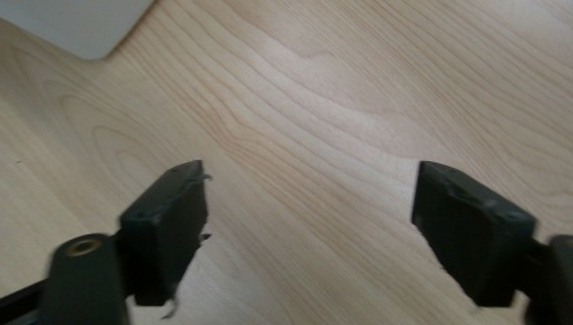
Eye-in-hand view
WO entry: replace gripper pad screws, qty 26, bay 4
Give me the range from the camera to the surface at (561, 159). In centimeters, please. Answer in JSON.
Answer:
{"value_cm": 16.0}
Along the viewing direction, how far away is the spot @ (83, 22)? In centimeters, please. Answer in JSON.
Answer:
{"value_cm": 18.0}
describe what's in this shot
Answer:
Two black gripper fingers are open over a light wood-grain surface, with the rounded corner of a pale flat object at the top left.
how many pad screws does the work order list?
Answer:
26 screws
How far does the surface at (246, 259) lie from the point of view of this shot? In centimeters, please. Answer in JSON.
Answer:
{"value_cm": 16.8}
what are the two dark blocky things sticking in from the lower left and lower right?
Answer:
gripper fingers
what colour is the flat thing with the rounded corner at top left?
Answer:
light grey
